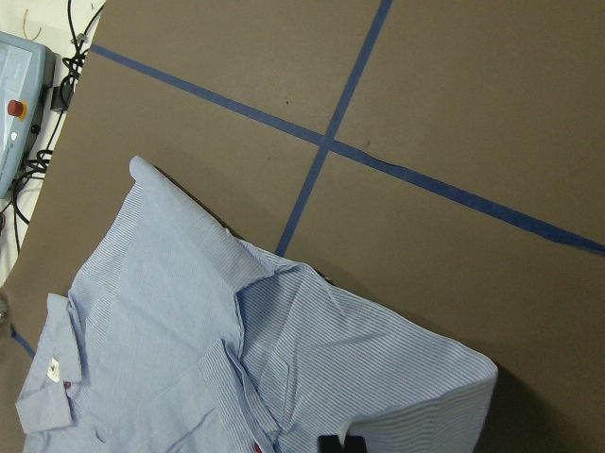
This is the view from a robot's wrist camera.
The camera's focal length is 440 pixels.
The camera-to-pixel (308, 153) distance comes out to 392 mm.
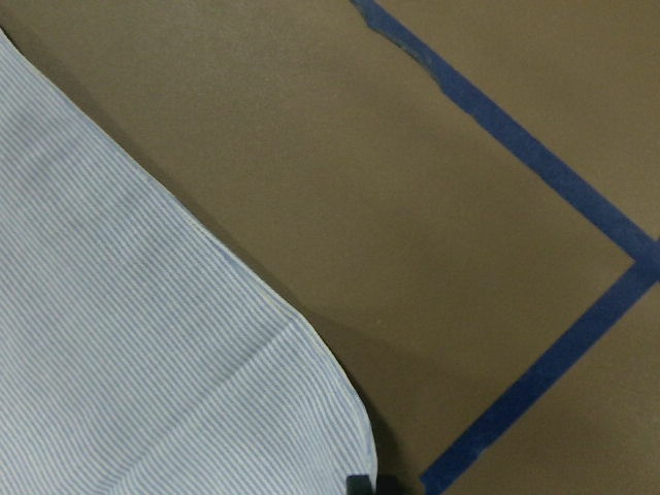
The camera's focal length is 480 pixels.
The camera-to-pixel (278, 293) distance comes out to 195 mm.
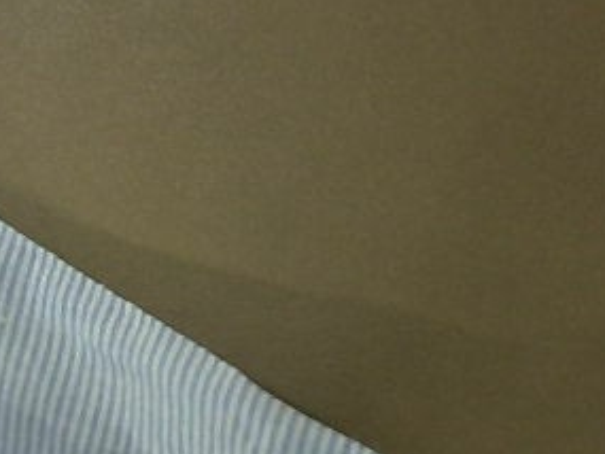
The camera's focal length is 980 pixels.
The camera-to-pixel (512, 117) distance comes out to 190 mm.
